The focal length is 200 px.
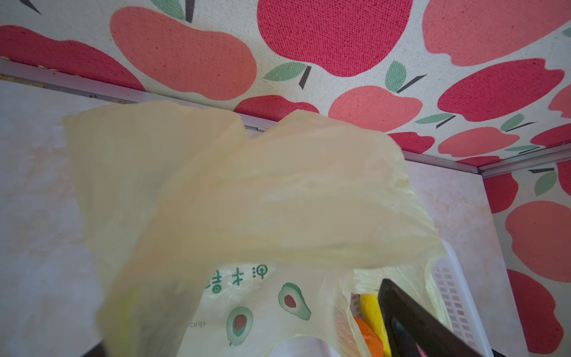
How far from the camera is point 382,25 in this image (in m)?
0.246

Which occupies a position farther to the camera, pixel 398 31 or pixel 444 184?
pixel 444 184

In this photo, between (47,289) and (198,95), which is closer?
(47,289)

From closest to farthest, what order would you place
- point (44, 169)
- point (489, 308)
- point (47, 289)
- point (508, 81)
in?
point (47, 289)
point (44, 169)
point (508, 81)
point (489, 308)

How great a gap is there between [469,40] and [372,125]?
195 millimetres

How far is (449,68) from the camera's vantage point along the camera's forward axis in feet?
1.000

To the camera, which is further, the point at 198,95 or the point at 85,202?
the point at 198,95

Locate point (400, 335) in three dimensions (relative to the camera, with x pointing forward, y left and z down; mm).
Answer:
(78, -47, 59)

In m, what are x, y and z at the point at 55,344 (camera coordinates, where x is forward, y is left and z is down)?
(0.223, 0.252, 0.178)

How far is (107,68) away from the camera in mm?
302

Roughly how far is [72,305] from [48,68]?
1.043 ft

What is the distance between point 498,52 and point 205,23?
400 mm

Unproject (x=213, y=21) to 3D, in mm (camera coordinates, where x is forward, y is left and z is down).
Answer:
(239, 81, -171)

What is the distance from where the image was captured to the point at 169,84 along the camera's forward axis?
331mm

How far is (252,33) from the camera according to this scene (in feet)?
0.833

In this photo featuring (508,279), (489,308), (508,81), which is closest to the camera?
(508,81)

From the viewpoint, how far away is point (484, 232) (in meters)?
0.543

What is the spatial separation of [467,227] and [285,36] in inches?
24.74

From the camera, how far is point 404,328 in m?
0.075

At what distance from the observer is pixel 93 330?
0.236 metres

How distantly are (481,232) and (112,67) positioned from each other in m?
0.880

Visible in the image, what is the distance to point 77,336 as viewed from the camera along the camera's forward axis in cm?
23.1

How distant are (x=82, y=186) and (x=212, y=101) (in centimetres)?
22.1
